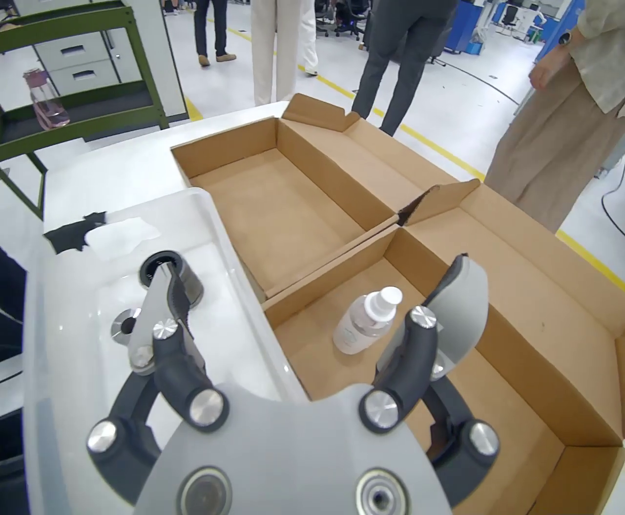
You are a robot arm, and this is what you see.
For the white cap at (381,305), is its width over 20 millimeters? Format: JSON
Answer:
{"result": true}
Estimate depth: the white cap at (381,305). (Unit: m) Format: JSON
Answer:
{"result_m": 0.177}
